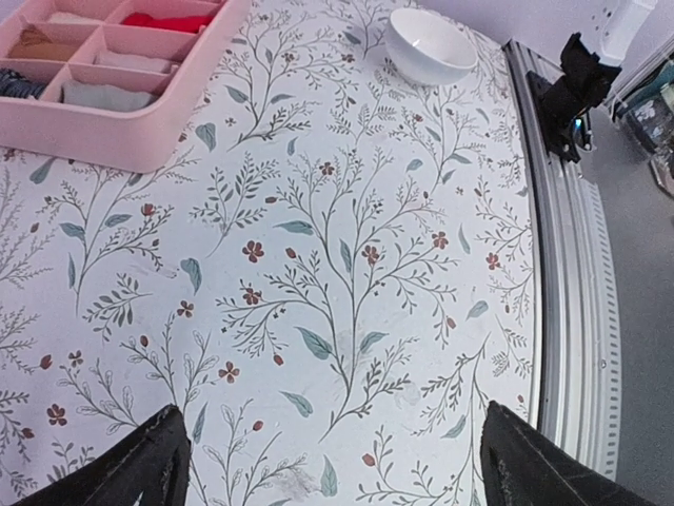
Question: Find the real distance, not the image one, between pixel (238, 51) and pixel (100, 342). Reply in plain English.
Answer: The estimated distance from pixel (100, 342) to pixel (238, 51) is 0.330 meters.

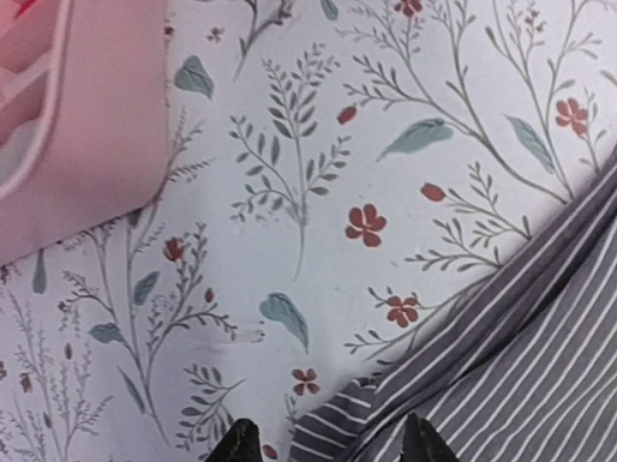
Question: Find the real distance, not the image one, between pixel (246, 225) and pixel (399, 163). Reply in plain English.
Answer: The estimated distance from pixel (399, 163) to pixel (246, 225) is 0.070 meters.

